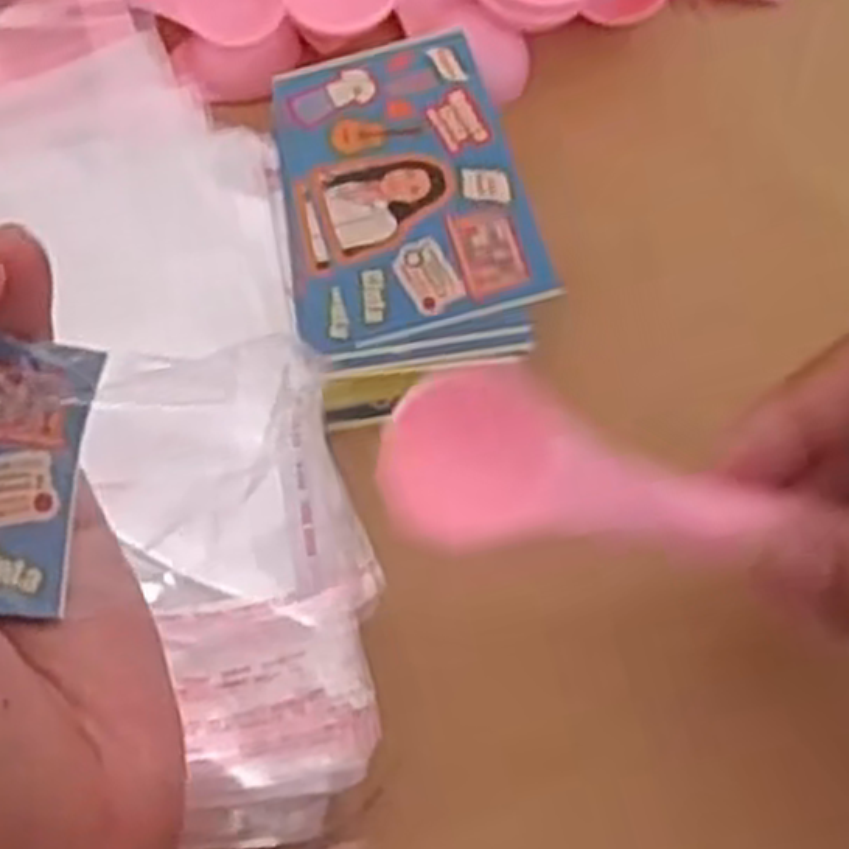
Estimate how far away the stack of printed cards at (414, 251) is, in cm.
35.7
